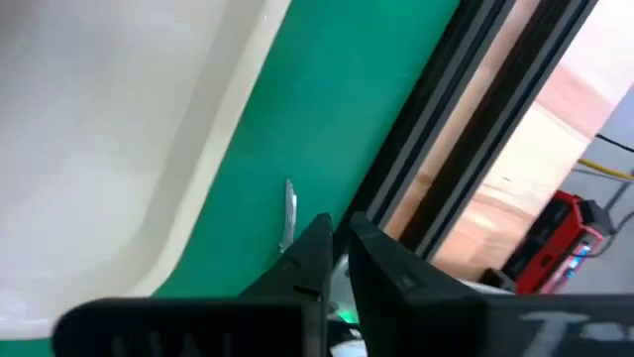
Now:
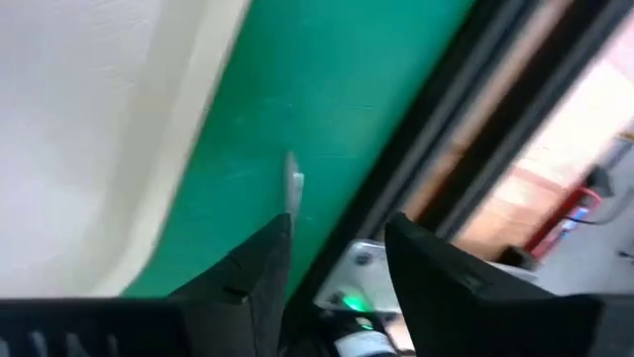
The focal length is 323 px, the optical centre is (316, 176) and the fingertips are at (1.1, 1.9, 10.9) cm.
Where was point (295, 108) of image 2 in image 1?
[294, 145]
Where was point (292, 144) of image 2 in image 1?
[291, 175]
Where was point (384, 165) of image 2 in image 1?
[365, 191]
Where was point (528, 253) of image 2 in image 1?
[507, 275]
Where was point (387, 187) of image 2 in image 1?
[368, 209]
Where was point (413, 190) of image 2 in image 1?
[391, 213]
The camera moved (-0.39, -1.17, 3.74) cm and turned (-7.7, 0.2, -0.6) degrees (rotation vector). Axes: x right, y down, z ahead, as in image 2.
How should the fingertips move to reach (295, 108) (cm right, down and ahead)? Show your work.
In image 1: (294, 145)
Lens distortion: small
Corrected for the turn = (294, 145) rotated by (7.7, -0.2, 0.6) degrees = (293, 100)
Disparity in y = 100 − 108 = -8 px, too small to triangulate
Depth ≈ 14.3 cm
Right of the camera = (x − centre x) × depth / focal length = (295 − 316) × 14.3 / 323 = -0.9 cm
Down from the camera = (y − centre y) × depth / focal length = (108 − 176) × 14.3 / 323 = -3.0 cm
From the fingertips = (right, down, depth) − fingertips = (-0.9, -3.0, 14.3) − (1.1, 1.9, 10.9) = (-2.0, -4.9, 3.4) cm
Would closing now pinch that exact spot? no
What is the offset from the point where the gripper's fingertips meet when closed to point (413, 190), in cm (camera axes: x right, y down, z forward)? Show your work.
In image 1: (391, 213)
Lens distortion: small
Corrected for the turn = (391, 213) rotated by (7.7, -0.2, 0.6) degrees = (389, 170)
Disparity in x = 389 − 413 = -24 px
Pixels from centre = 389 − 316 = 73 px
Depth = (focal length × move right − pixels from centre × move ahead) / disparity = (323 × (-0.39) − 73 × 3.74) / (-24) = (-125.97 − 273.02) / (-24) = -398.99 / (-24) = 16.6 cm
Right of the camera = (x − centre x) × depth / focal length = (413 − 316) × 16.6 / 323 = 5.0 cm
Down from the camera = (y − centre y) × depth / focal length = (190 − 176) × 16.6 / 323 = 0.7 cm
From the fingertips = (right, down, depth) − fingertips = (5.0, 0.7, 16.6) − (1.1, 1.9, 10.9) = (3.9, -1.2, 5.7) cm
Would closing now pinch that exact spot? no
